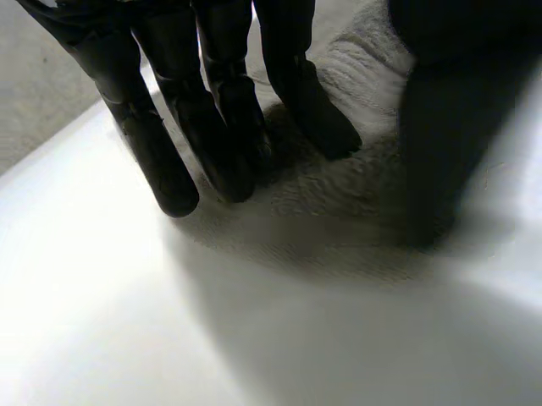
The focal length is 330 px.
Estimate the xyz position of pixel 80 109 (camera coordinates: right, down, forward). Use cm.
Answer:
(-36.5, -18.5, 63.1)

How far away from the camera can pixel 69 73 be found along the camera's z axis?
60.5 centimetres

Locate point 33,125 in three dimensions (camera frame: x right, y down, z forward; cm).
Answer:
(-43.4, -14.6, 60.0)

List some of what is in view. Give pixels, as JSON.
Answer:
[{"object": "towel", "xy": [339, 185]}]

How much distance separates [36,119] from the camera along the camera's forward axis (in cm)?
59.9

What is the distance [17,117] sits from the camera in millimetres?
583

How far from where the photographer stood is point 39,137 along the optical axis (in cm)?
60.9

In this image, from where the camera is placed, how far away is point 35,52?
0.57 m

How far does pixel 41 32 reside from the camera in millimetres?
567

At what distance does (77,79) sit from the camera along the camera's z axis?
61.4 cm

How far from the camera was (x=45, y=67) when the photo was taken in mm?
583
